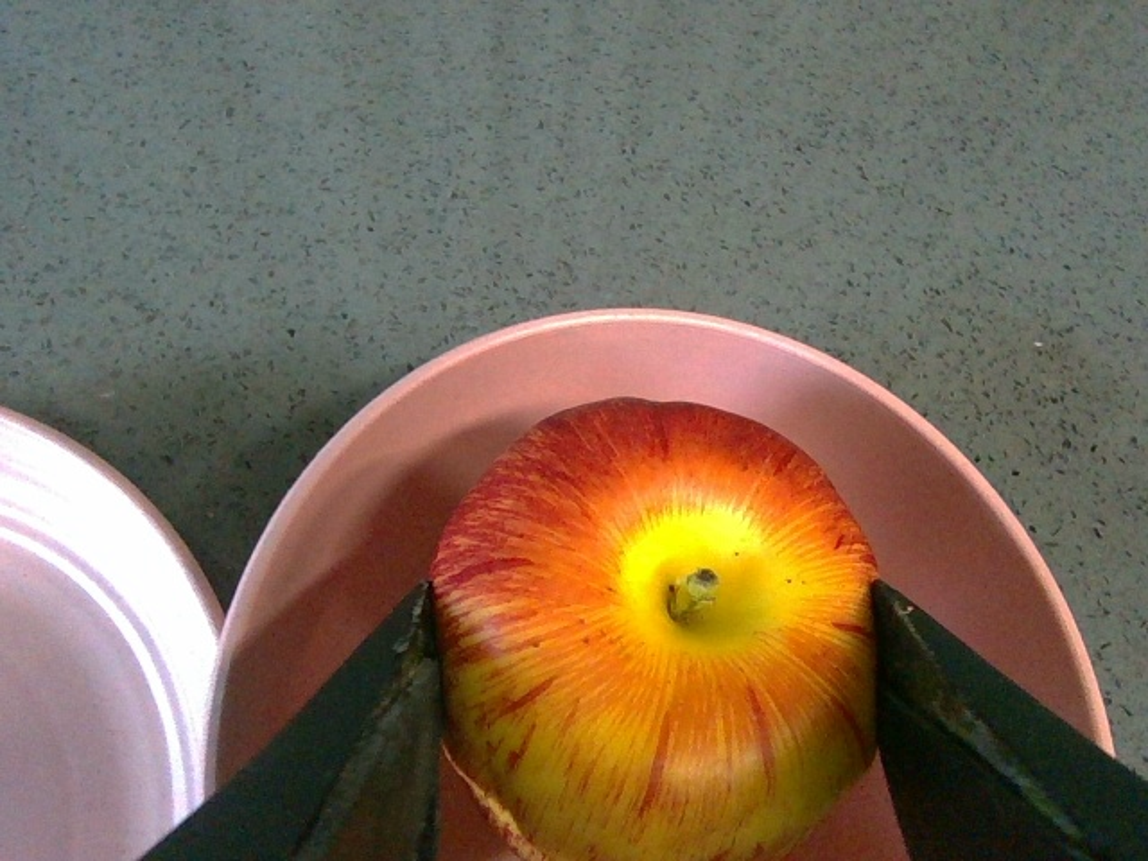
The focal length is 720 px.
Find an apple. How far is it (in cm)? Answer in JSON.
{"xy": [652, 574], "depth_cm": 9.0}
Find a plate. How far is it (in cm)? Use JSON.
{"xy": [110, 608], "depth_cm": 14.5}
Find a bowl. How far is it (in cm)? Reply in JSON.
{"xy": [348, 542], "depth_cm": 11.8}
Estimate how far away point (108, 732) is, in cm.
13.9
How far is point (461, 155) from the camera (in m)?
0.237
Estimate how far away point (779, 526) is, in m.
0.094
